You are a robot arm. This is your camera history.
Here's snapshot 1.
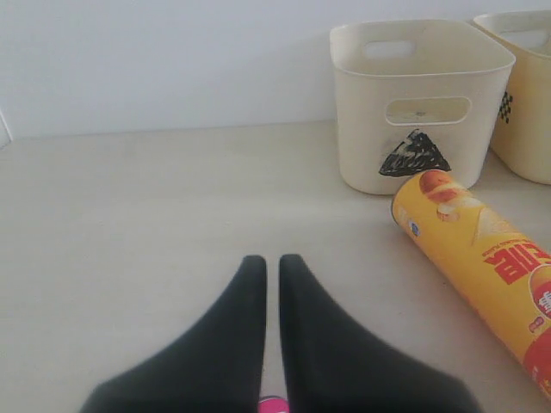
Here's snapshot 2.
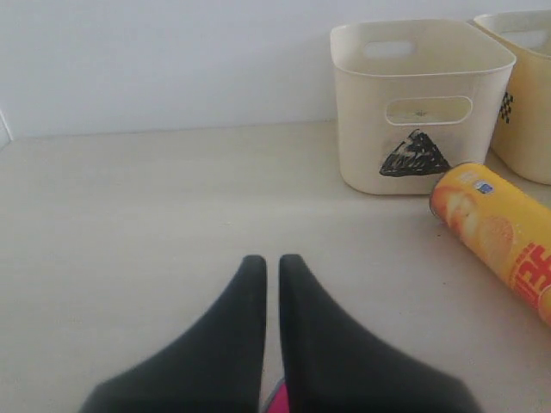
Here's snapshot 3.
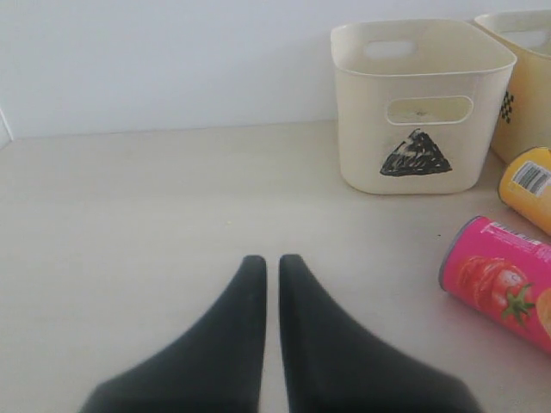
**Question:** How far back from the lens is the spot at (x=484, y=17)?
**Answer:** about 22.5 inches

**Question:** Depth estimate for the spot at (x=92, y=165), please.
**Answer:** about 24.2 inches

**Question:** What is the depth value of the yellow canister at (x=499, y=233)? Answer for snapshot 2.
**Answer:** about 13.3 inches

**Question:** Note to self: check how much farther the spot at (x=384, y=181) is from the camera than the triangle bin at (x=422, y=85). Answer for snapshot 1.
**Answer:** about 3.1 inches

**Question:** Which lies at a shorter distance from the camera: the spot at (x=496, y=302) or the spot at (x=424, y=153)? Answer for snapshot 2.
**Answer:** the spot at (x=496, y=302)

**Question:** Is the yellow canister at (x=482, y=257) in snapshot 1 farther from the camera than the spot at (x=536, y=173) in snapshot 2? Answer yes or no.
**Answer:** no

